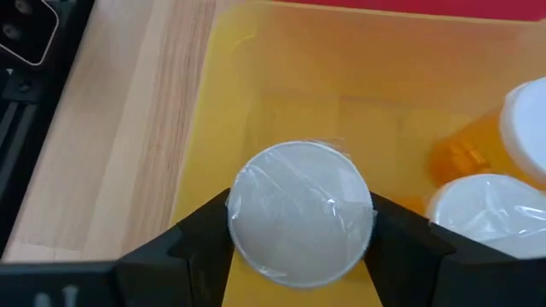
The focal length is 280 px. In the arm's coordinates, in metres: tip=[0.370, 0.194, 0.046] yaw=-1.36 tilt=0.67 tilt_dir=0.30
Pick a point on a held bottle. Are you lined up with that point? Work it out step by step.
Held bottle: at (300, 223)
Going straight down, the gripper lands at: (298, 199)
Gap right in the image ≈ 0.000 m
Gap up in the image ≈ -0.011 m
Image right, in the arm's axes = (cos(yaw), sin(yaw)) = (cos(-1.36), sin(-1.36)) = (0.209, -0.978)
Image up, in the arm's axes = (-sin(yaw), cos(yaw)) = (0.978, 0.209)
Move = gap right × image right + gap up × image up = 0.000 × (0.209, -0.978) + (-0.011) × (0.978, 0.209) = (-0.011, -0.002) m
Target = tip + move = (0.370, 0.194) + (-0.011, -0.002) = (0.359, 0.192) m
Length of the move = √((-0.011)² + (-0.002)²) = 0.011 m
Lined up (within 0.02 m)? 0.011 < 0.02, so yes
